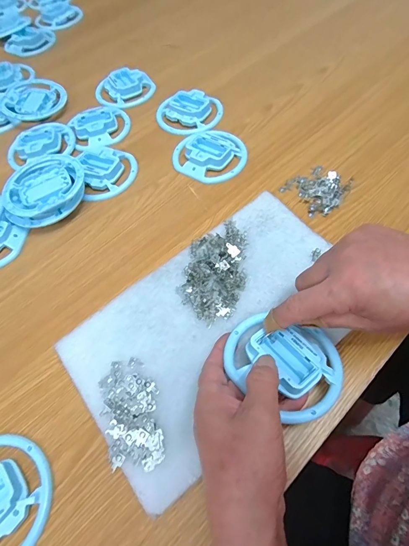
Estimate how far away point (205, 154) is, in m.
0.459
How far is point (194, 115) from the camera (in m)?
0.512
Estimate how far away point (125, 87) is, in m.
0.558
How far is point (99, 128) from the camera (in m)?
0.507
